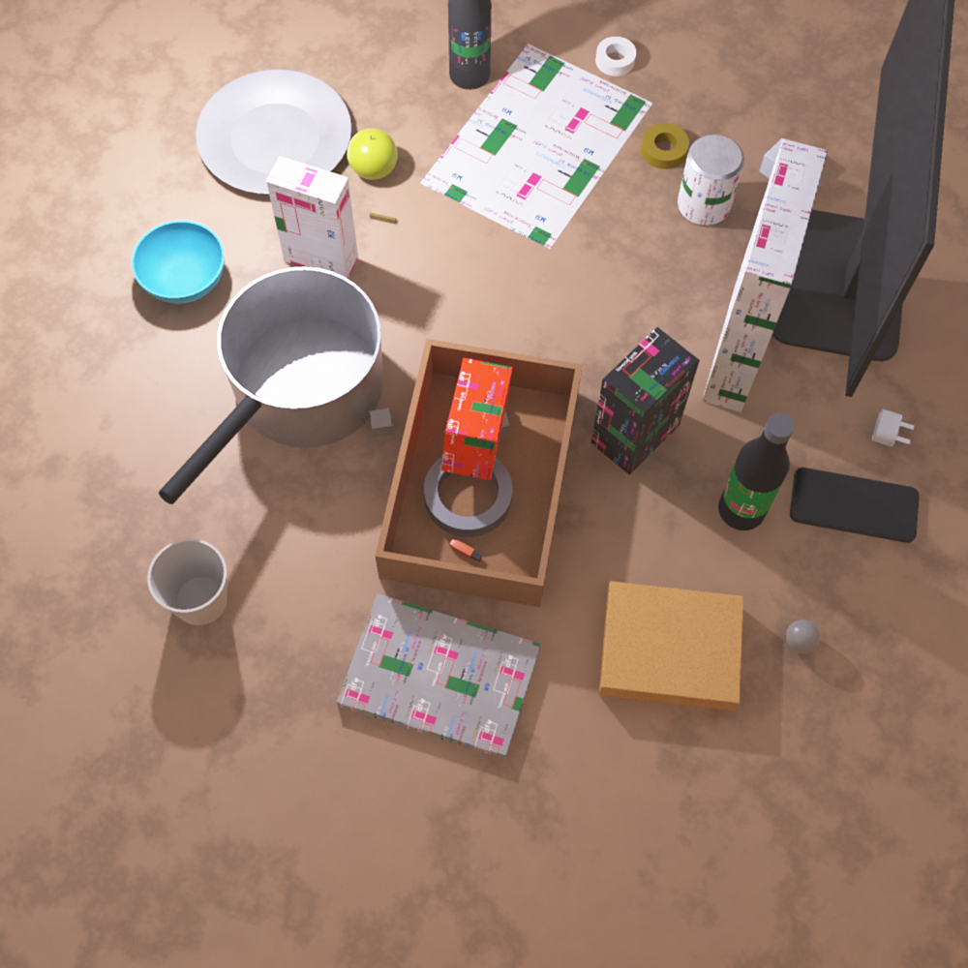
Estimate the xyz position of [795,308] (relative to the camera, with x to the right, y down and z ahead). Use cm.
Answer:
(41.6, -23.5, 180.6)

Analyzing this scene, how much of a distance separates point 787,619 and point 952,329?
48.3cm

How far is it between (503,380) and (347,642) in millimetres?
369

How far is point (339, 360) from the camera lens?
5.818ft

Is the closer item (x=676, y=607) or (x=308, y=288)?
(x=676, y=607)

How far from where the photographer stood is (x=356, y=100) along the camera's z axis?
1.957 meters

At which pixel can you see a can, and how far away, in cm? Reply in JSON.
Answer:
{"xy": [710, 179], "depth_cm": 177.6}

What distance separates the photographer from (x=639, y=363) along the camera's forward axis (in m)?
1.584

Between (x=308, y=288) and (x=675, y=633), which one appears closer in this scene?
(x=675, y=633)

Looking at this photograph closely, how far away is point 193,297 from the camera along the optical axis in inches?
69.64

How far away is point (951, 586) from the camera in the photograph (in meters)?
1.655

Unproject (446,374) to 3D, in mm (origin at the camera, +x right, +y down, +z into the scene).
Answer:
(-49, -143, 1764)

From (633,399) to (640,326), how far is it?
0.874 ft

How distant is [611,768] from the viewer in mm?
1558

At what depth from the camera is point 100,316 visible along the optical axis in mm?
1803

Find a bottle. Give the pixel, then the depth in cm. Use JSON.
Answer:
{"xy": [757, 475], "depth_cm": 155.0}

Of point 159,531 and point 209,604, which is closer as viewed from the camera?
point 209,604

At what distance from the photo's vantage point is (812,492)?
1.696 m

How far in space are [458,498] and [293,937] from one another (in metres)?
0.554
